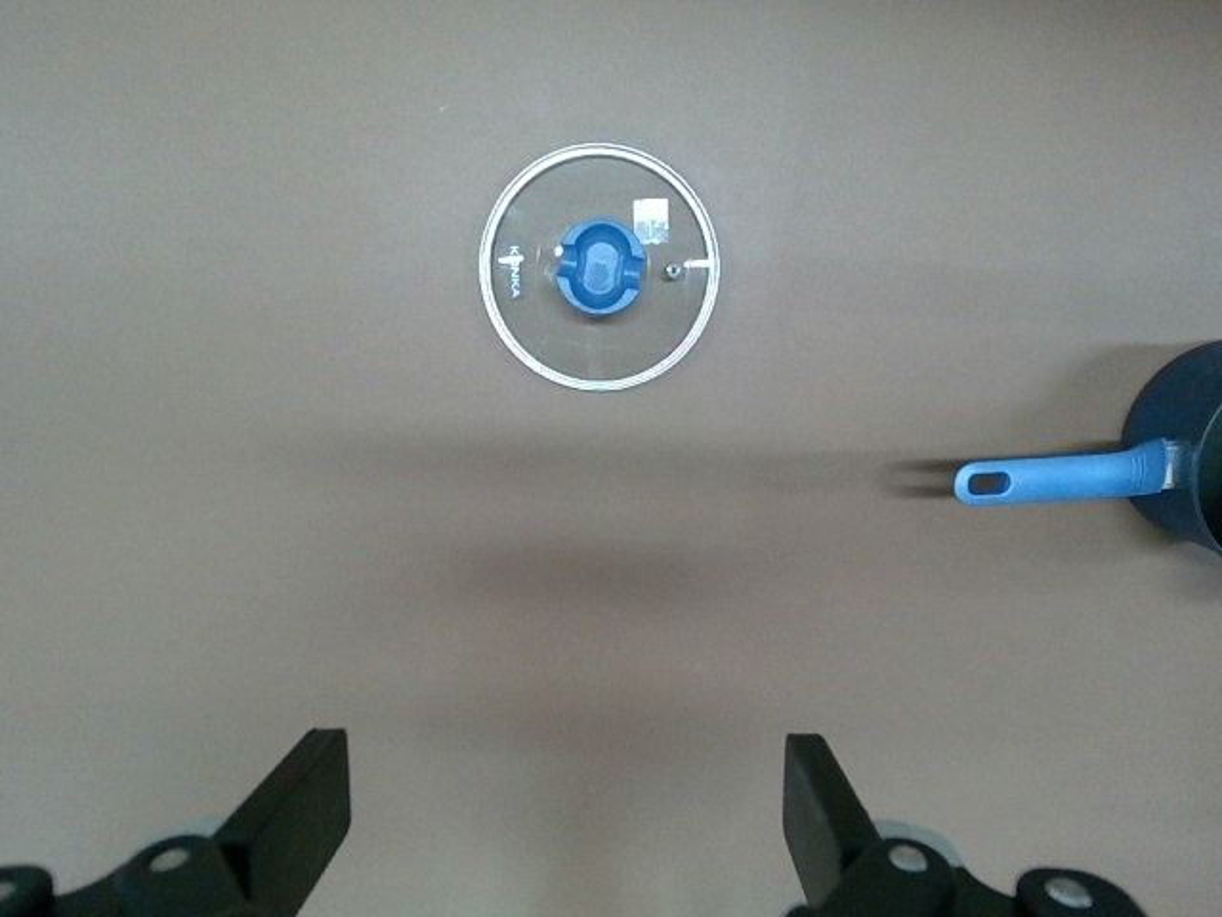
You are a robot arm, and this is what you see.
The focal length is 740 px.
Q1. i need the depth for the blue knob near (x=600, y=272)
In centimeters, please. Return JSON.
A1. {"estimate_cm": 48.8}

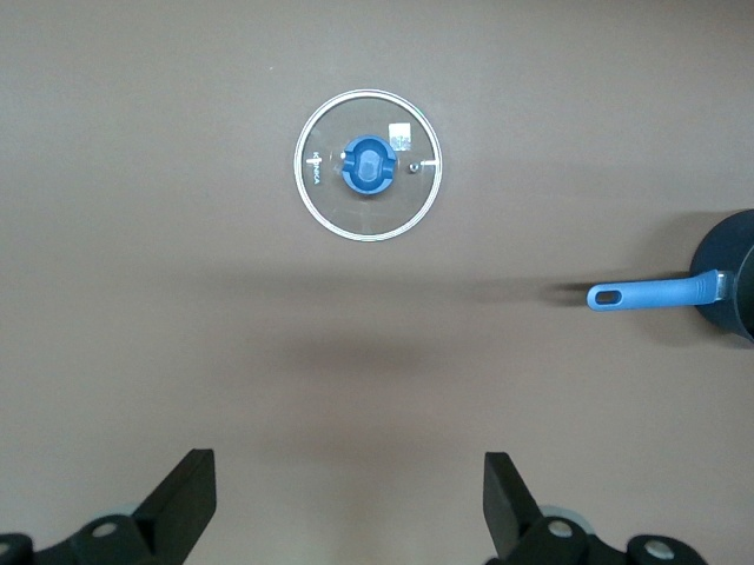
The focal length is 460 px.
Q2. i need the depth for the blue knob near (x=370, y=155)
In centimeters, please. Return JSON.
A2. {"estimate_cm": 48.6}

